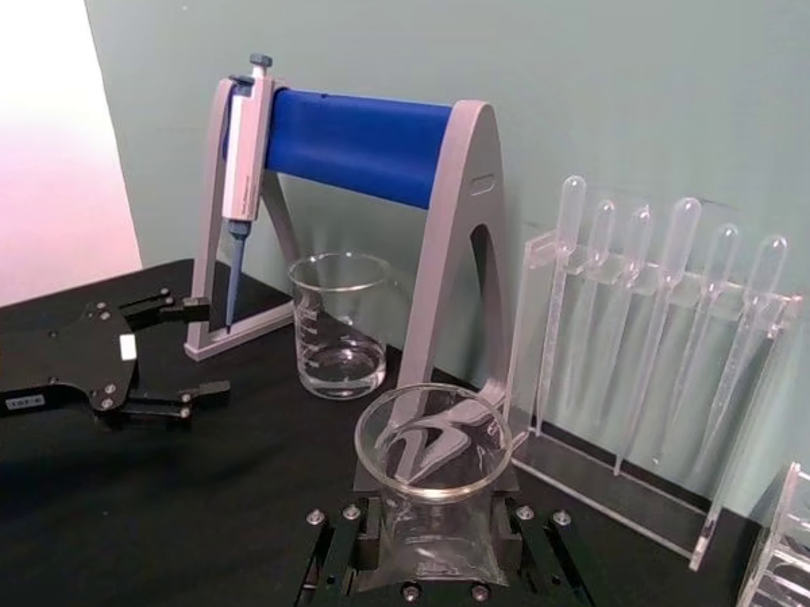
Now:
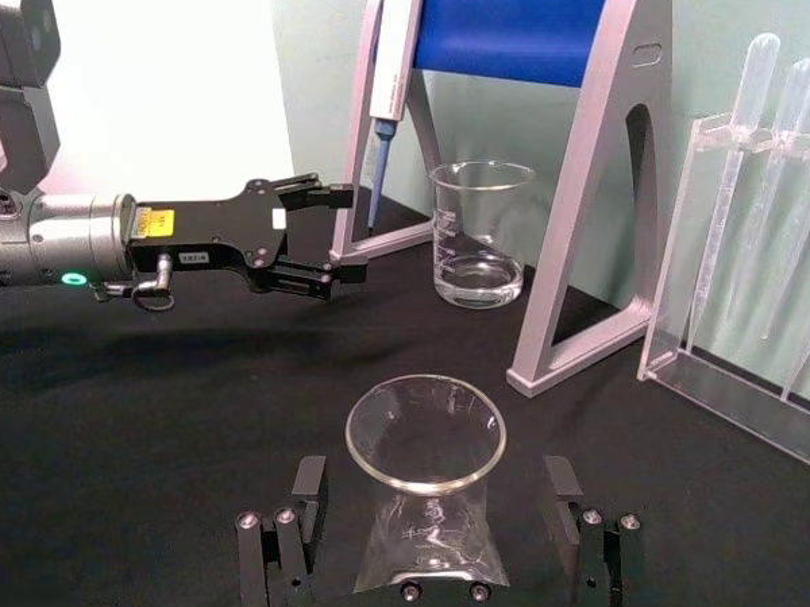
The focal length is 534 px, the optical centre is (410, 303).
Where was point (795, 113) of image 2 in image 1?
[602, 242]
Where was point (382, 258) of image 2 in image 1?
[243, 346]
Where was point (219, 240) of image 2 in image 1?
[56, 381]
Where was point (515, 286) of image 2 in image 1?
[379, 371]
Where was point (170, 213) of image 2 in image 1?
out of view
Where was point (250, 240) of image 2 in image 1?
[95, 377]
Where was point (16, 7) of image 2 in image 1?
out of view
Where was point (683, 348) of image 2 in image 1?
[533, 427]
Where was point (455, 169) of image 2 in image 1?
[313, 260]
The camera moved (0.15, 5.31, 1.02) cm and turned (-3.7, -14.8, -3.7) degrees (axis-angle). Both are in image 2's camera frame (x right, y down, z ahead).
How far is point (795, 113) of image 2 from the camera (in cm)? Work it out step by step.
Same point in image 1: (602, 242)
Lens distortion: small
Without the rotation = (602, 242) rotated by (3.7, 14.8, 3.7) degrees = (787, 215)
Shift in y = 215 - 113 = 102 px
Pixels from centre = 215 - 303 = -88 px
Depth = (focal length * move down - pixels from centre * move ahead) / shift = (534 * 5.31 - (-88) * 1.02) / 102 = (2835.54 - (-89.76)) / 102 = 2925.3 / 102 = 28.7 cm
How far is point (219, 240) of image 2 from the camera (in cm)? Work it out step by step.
Same point in image 1: (56, 381)
Lens distortion: small
Without the rotation = (56, 381) rotated by (3.7, 14.8, 3.7) degrees = (228, 323)
Shift in y = 323 - 240 = 83 px
Pixels from centre = 323 - 303 = 20 px
Depth = (focal length * move down - pixels from centre * move ahead) / shift = (534 * 5.31 - 20 * 1.02) / 83 = (2835.54 - 20.4) / 83 = 2815.14 / 83 = 33.9 cm
